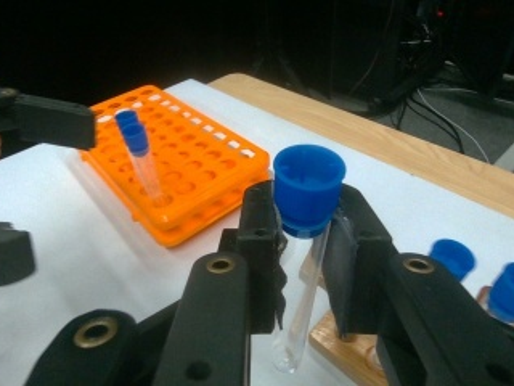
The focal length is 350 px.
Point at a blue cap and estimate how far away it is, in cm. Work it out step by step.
Pixel: (309, 164)
Edge pixels: (309, 145), (309, 237)
Span in the image = 237 - 145 = 92 px
Real span ≈ 2.0 cm
Distance = focal length · real span / span in the image = 350 · 2.0 / 92 = 7.6 cm
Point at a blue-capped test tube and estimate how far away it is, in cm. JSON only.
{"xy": [134, 132], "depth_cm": 23.6}
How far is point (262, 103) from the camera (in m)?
0.55
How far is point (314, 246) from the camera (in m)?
0.08
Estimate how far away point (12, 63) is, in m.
0.88
